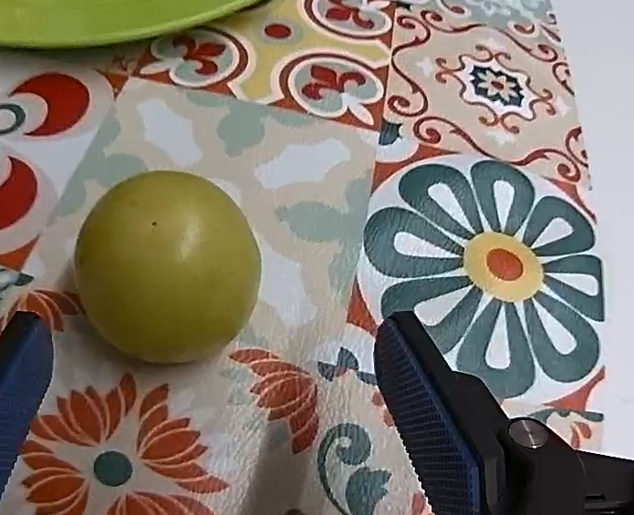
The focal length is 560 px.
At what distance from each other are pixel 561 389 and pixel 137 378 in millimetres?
128

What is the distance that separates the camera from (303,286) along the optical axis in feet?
0.554

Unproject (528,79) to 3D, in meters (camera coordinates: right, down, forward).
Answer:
(0.099, -0.076, 0.236)

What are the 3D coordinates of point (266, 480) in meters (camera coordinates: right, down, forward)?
(-0.011, 0.059, 0.140)

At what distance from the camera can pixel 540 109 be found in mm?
227

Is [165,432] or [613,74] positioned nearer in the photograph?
[165,432]

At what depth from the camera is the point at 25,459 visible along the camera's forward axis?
129 millimetres

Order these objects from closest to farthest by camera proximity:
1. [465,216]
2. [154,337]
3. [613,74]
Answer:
[154,337]
[465,216]
[613,74]

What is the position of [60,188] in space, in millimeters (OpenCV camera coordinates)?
(-84, -22, 171)

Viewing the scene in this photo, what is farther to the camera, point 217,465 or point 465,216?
point 465,216

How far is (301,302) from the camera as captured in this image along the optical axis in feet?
0.546

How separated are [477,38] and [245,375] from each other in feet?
0.619

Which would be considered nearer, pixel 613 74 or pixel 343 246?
pixel 343 246

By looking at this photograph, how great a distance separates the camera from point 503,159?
0.682 feet

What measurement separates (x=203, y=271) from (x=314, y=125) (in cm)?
9.5

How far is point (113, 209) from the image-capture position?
0.413ft

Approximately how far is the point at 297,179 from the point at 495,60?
0.121 meters

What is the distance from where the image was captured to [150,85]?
200 mm

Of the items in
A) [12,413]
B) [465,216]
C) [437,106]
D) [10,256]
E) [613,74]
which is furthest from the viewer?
[613,74]

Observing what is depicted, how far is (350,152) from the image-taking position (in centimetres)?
19.7

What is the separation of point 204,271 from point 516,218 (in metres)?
0.121

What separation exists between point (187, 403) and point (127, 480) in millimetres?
27

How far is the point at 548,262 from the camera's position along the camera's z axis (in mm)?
187
